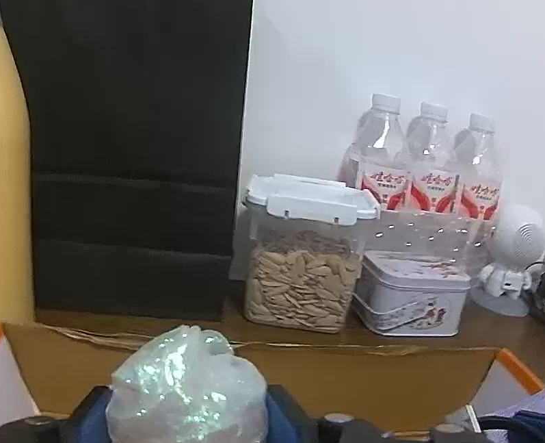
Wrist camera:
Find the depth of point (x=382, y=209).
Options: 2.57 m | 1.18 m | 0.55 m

0.55 m

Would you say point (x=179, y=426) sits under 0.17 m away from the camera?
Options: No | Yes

Yes

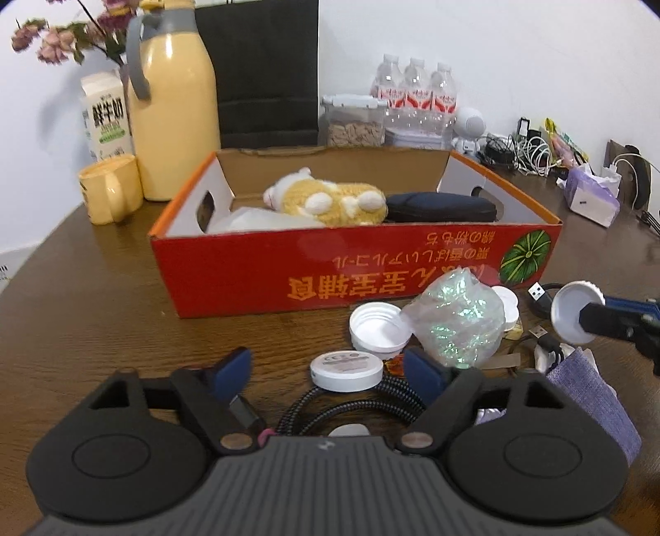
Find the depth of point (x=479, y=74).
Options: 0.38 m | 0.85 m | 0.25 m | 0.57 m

0.57 m

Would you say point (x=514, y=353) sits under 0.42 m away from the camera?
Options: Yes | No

Yes

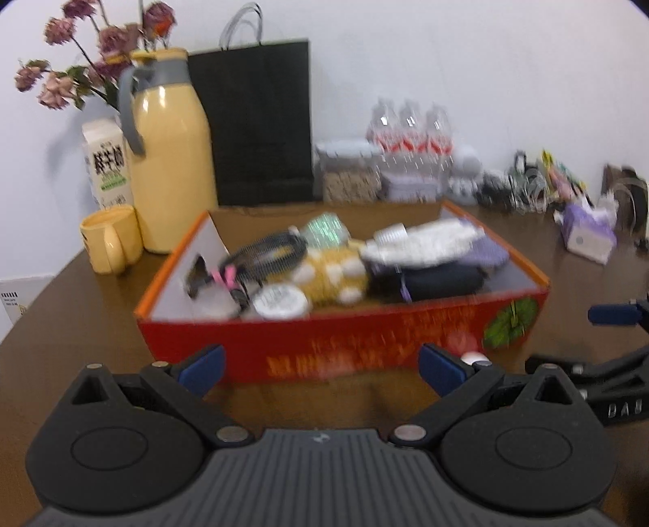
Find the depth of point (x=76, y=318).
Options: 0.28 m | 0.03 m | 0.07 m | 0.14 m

0.28 m

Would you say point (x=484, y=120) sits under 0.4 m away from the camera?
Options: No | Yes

No

